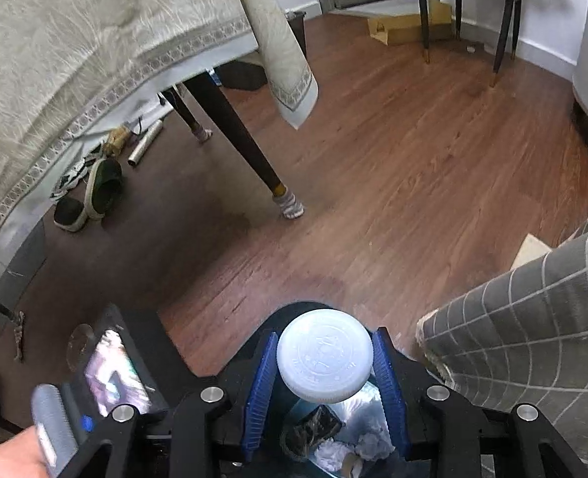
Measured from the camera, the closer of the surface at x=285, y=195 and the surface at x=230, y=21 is the surface at x=230, y=21.
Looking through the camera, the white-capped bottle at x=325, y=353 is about 109 mm away.
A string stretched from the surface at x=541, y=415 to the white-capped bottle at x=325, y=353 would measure 79 mm.
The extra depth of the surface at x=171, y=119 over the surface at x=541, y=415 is 1195 mm.
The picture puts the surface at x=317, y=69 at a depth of 1175 mm.
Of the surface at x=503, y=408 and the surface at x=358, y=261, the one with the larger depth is the surface at x=358, y=261.
